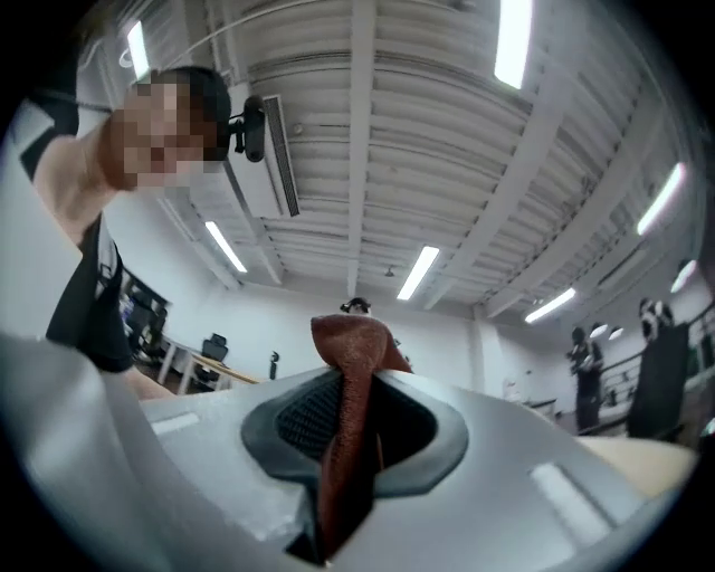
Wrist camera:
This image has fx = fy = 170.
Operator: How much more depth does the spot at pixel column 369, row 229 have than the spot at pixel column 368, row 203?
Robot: 1.2 ft
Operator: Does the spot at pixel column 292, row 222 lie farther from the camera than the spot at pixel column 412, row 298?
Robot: no
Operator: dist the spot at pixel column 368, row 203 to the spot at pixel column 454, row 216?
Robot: 3.9 ft
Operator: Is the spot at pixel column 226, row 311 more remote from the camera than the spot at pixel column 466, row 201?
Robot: yes
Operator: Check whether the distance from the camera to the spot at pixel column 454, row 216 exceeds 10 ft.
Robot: no
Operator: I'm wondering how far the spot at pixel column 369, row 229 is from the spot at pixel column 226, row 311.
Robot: 12.7 ft
